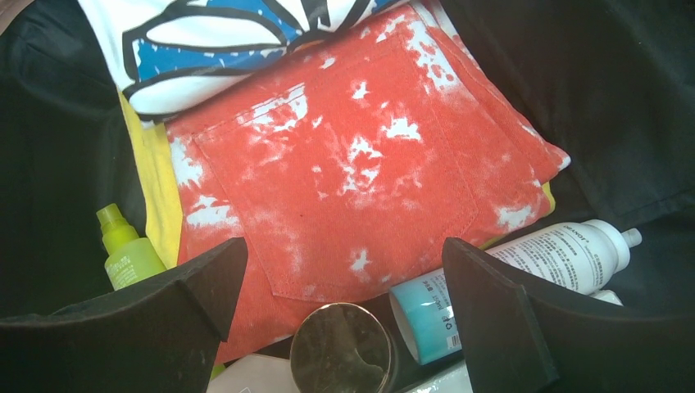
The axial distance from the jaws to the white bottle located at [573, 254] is 1.9 centimeters.
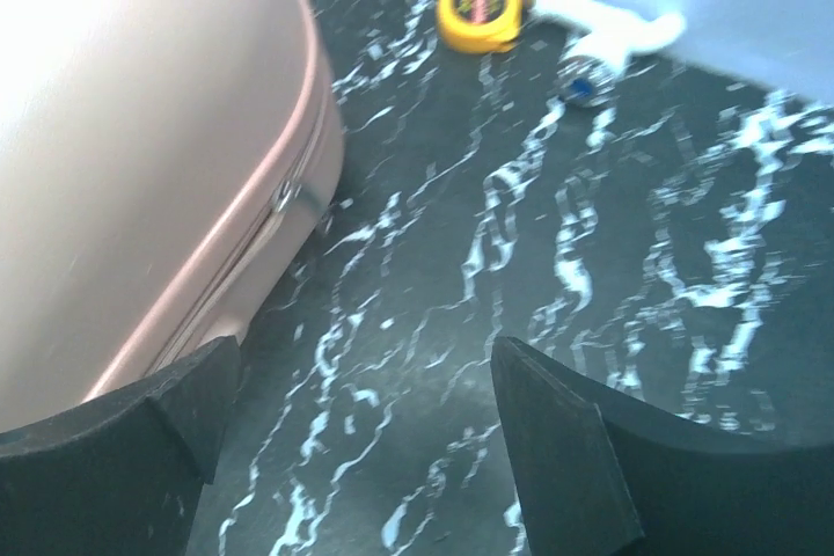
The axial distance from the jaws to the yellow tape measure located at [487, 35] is 27.6 centimeters.
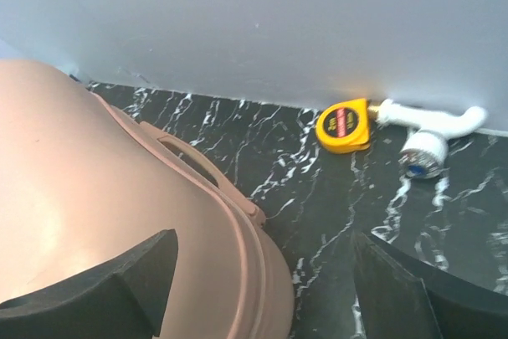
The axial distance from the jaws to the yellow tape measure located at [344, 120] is 22.8 centimeters.
